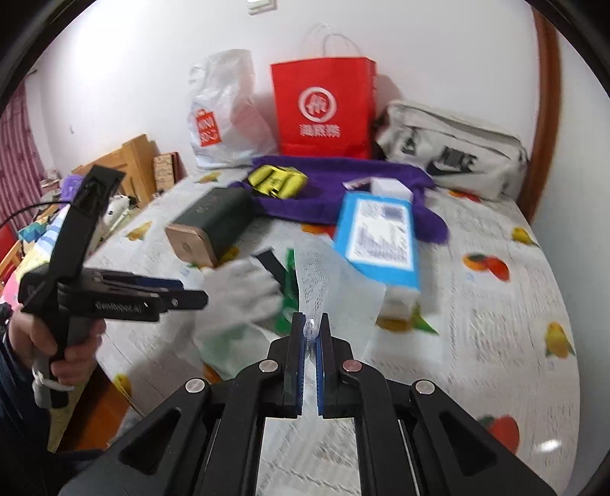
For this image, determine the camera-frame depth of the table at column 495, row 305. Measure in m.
About 0.224 meters.

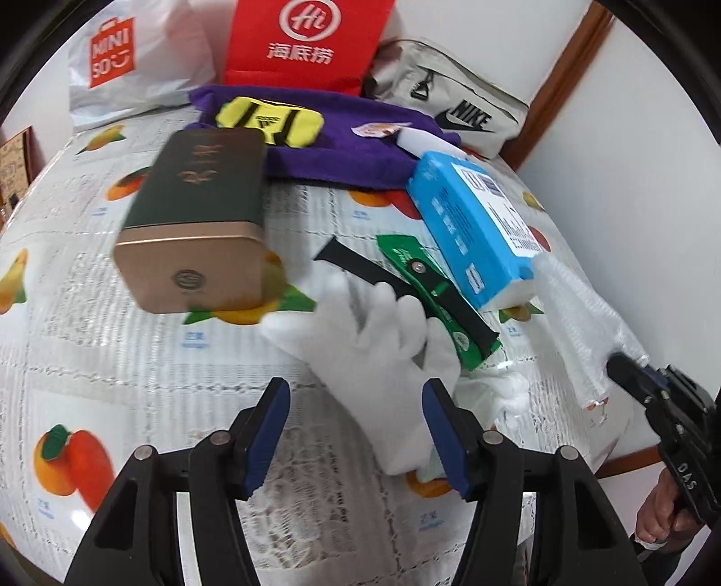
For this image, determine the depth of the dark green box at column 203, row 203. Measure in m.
About 0.112 meters.

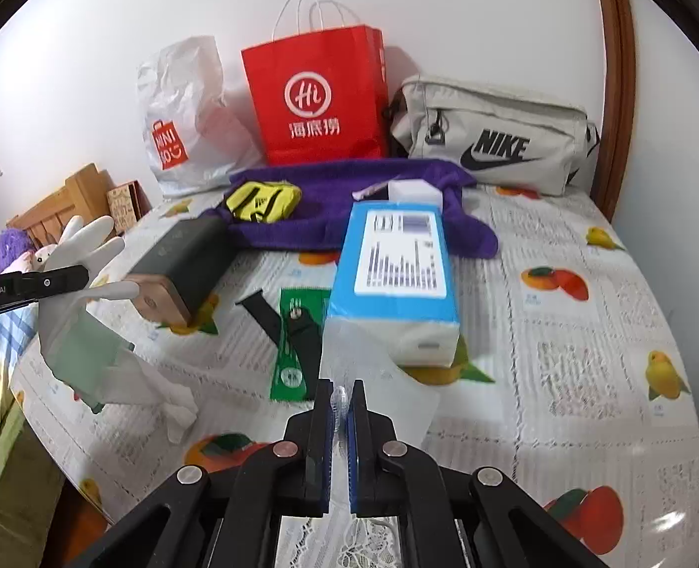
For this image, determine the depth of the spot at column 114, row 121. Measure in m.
About 0.641 meters.

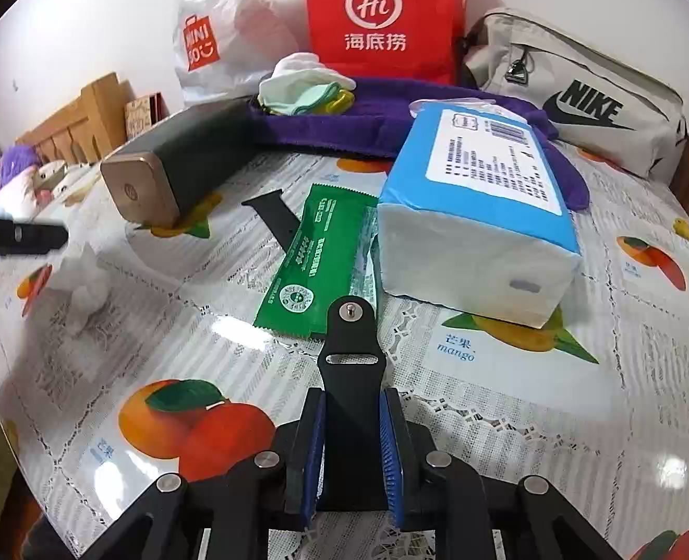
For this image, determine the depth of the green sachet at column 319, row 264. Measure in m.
About 0.167 meters.

